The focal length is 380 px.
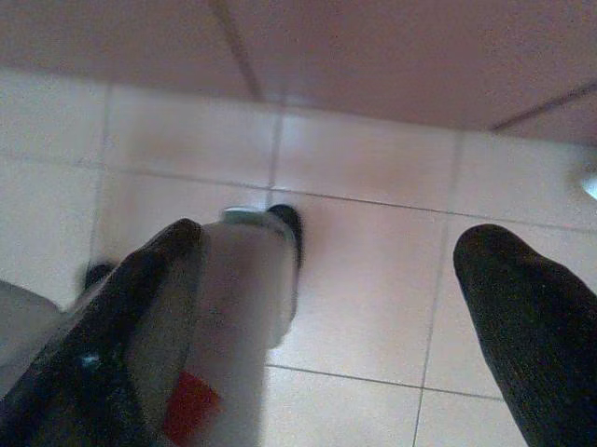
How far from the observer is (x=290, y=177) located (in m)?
0.611

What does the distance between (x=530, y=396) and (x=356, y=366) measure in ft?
1.987

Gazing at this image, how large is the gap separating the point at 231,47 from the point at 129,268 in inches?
14.66

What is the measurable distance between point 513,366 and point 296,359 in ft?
1.962

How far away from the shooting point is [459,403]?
634 mm

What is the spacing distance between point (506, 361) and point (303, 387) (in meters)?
0.617

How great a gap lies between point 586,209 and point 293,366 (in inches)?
21.55

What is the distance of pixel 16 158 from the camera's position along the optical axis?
0.610 m

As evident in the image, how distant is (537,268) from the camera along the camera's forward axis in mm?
74

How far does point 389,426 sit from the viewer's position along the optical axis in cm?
63.8

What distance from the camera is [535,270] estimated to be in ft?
0.240

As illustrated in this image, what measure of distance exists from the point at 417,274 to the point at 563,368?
1.912 feet

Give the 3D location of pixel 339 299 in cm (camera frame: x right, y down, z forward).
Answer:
(6.8, 13.6, 62.3)

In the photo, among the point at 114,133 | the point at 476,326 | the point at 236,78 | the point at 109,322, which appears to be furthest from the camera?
the point at 114,133

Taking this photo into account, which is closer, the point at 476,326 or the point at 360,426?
the point at 476,326

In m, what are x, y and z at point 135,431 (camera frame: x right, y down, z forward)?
(-0.028, 0.037, 0.065)

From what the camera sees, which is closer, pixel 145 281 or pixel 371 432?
pixel 145 281

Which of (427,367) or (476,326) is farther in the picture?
(427,367)

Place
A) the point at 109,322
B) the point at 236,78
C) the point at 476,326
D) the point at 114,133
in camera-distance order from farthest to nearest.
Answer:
the point at 114,133 > the point at 236,78 > the point at 476,326 > the point at 109,322

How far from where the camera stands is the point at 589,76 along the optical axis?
1.067ft

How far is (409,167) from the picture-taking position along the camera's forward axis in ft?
1.993

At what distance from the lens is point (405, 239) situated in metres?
0.616

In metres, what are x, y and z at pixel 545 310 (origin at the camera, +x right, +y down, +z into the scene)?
(0.044, 0.017, 0.066)
